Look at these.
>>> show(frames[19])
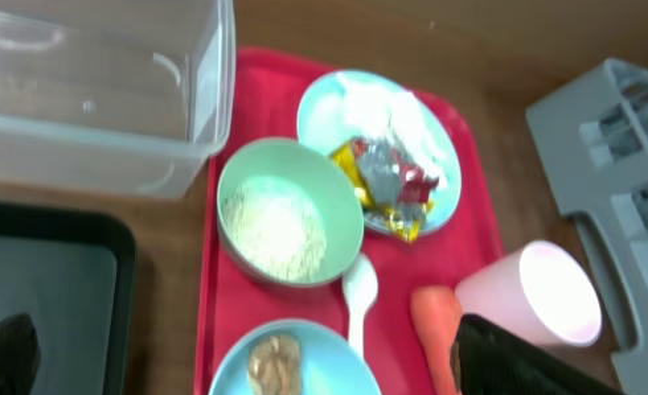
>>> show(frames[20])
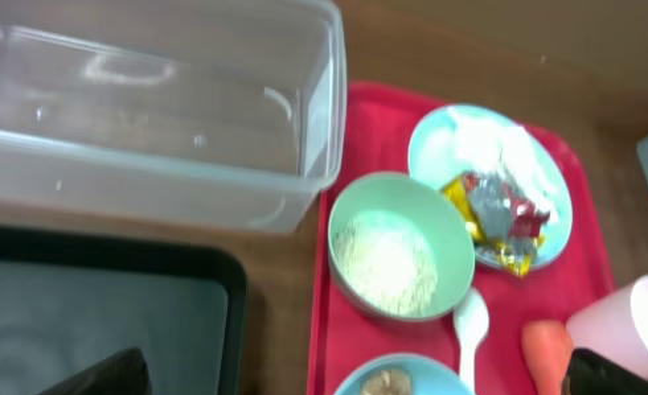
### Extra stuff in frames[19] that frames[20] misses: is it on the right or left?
right

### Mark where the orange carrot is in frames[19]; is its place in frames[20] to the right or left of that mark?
right

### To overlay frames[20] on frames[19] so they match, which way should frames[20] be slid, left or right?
left

